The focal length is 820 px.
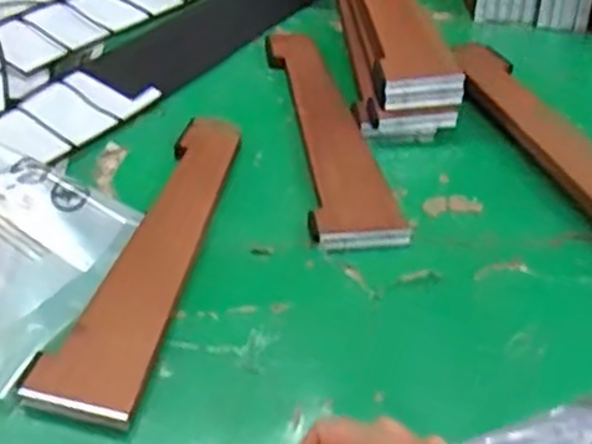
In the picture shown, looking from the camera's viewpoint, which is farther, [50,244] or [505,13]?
[505,13]

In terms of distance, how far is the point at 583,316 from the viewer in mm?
631

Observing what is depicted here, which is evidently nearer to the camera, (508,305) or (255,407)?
(255,407)

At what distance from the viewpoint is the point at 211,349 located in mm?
602

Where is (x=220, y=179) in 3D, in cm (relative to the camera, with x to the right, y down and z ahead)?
(-6.8, -3.8, 73.2)

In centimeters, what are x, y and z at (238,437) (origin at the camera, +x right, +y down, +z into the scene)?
(-3.8, 14.4, 54.9)

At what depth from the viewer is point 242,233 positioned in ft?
2.238

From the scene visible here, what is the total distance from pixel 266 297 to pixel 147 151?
212 mm

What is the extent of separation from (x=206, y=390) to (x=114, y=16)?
53.8 cm

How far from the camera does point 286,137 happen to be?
0.784 metres

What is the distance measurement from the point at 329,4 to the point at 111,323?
0.518m

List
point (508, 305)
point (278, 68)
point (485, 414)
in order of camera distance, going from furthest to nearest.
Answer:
point (278, 68)
point (508, 305)
point (485, 414)

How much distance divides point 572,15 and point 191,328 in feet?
1.982

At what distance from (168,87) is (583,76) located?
450mm

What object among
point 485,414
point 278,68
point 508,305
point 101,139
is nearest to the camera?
point 485,414

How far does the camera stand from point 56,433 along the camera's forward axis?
54.8 cm

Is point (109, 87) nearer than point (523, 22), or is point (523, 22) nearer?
point (109, 87)

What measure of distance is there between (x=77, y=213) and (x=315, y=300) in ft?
0.699

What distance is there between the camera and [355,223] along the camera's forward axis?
27.43 inches

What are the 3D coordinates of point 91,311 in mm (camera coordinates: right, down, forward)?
(-152, 67, 611)

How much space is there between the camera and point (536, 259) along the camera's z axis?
26.61 inches

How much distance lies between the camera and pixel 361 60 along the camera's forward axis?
84.0cm

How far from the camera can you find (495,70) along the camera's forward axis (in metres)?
0.818
